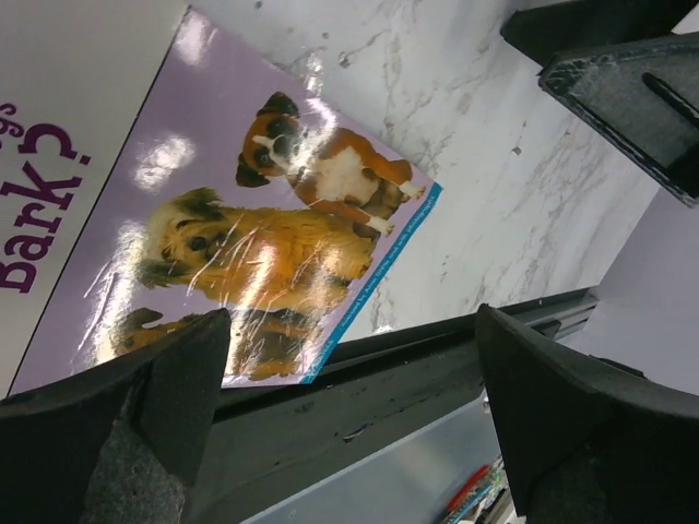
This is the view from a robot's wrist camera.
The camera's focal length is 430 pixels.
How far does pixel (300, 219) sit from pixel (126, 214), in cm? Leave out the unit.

7.1

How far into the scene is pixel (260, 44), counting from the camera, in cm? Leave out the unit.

15.4

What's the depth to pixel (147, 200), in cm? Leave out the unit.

15.3

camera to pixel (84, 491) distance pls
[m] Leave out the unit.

0.071

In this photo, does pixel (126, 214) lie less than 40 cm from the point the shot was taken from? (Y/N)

Y

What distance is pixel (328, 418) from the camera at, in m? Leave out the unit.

0.328

